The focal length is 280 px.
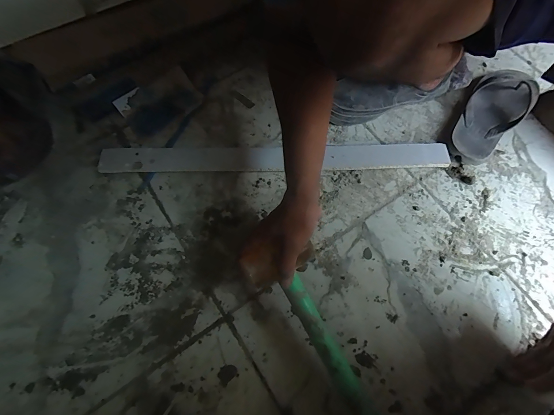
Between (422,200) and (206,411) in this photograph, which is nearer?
(206,411)

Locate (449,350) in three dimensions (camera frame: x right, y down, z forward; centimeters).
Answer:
(25.2, 20.9, 40.8)

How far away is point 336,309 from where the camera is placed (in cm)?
42.5

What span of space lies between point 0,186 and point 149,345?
0.41 metres

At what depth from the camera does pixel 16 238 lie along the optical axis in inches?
18.55

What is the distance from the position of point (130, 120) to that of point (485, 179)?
67.3 centimetres

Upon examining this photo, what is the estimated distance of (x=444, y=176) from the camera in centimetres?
50.6

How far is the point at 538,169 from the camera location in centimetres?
51.6

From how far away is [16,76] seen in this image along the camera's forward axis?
43.8cm

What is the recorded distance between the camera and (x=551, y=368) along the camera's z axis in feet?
1.10

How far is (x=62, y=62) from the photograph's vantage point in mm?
424

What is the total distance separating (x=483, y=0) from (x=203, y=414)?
52.9 centimetres

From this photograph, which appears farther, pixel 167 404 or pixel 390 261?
pixel 390 261

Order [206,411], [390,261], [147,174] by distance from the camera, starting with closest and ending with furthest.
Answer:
[206,411], [390,261], [147,174]

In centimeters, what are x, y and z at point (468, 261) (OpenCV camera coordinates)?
(31.1, 8.7, 45.3)

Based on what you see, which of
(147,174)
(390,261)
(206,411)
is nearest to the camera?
(206,411)

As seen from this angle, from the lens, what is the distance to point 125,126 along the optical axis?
54.2cm

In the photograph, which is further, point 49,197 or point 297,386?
point 49,197

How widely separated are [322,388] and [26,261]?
49.4 cm

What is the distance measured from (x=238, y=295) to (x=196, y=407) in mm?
155

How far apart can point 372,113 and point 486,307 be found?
369 mm

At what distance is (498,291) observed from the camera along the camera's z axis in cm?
43.8

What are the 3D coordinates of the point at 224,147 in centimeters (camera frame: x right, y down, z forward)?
(-9.8, -11.2, 52.2)
